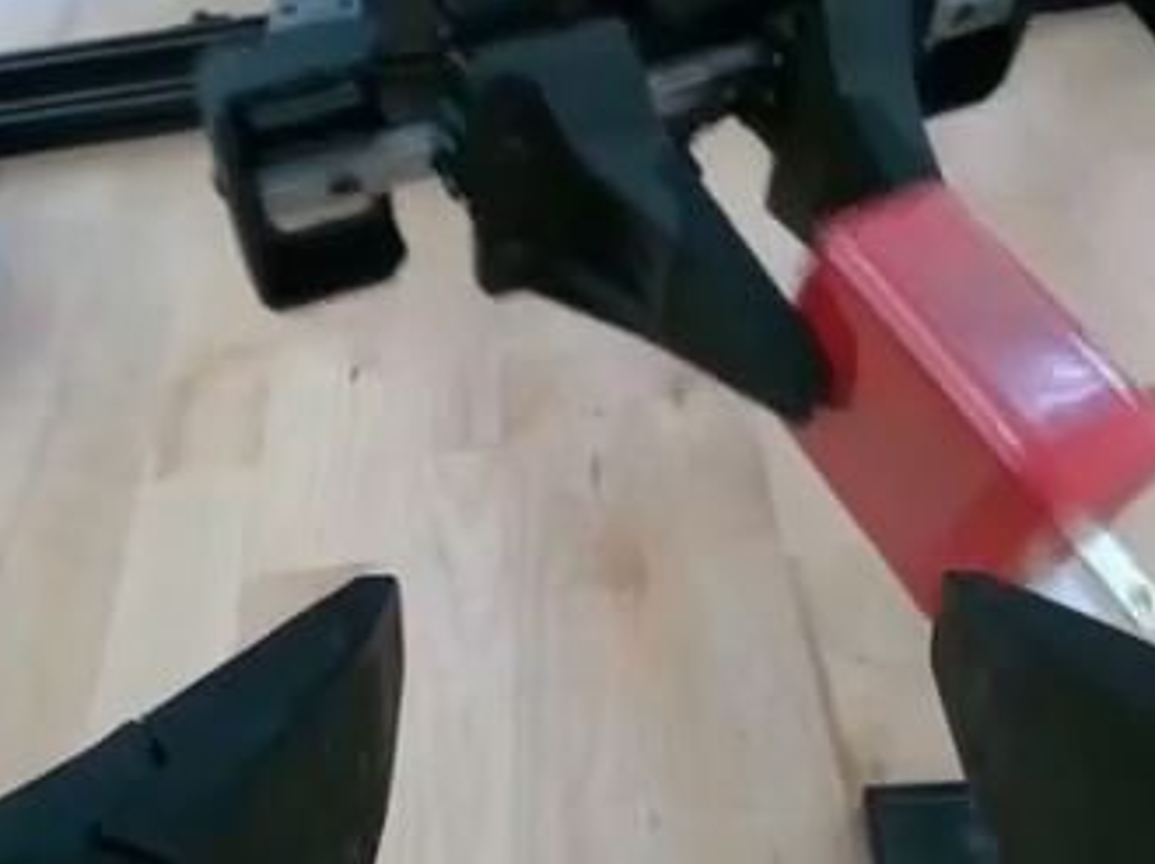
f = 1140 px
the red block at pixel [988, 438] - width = 5.7 centimeters
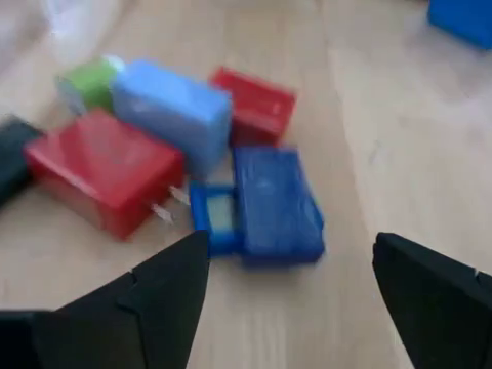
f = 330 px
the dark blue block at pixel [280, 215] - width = 3.6 centimeters
